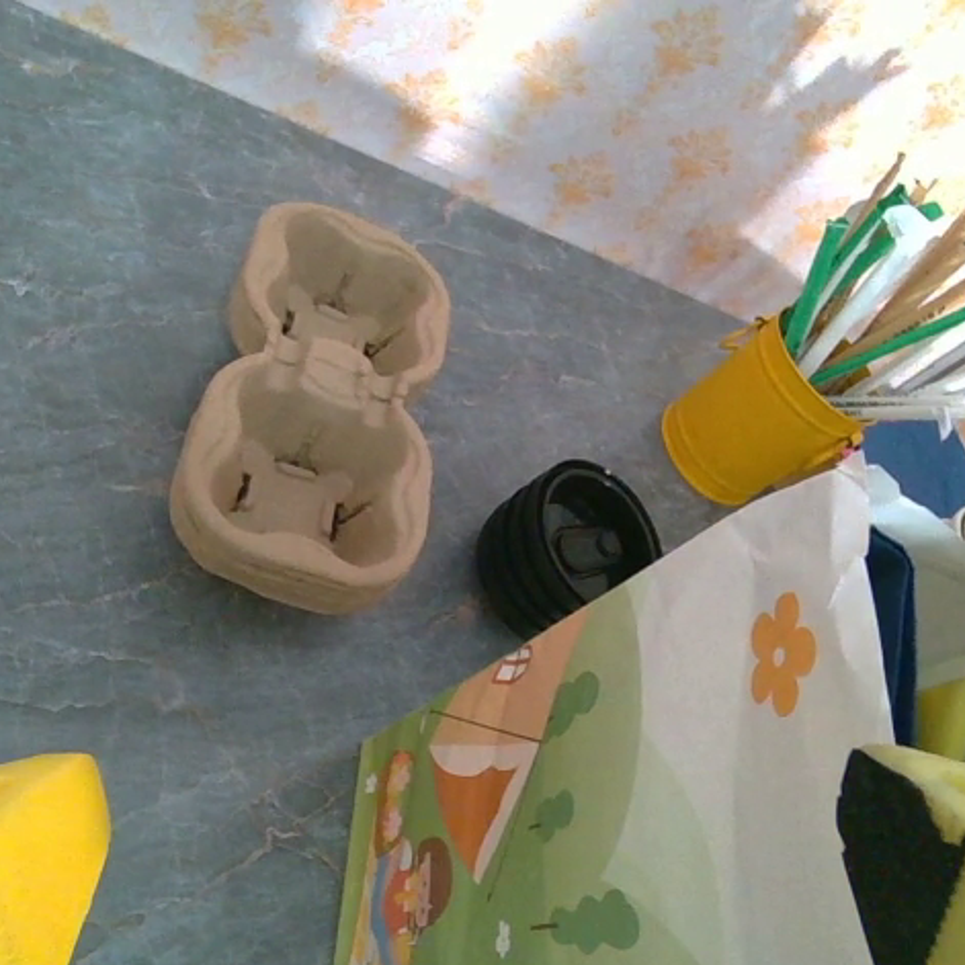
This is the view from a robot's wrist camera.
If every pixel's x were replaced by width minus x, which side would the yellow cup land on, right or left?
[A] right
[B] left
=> B
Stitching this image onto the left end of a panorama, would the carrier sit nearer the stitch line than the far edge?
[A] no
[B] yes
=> A
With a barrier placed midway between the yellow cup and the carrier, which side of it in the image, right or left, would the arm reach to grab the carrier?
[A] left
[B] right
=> A
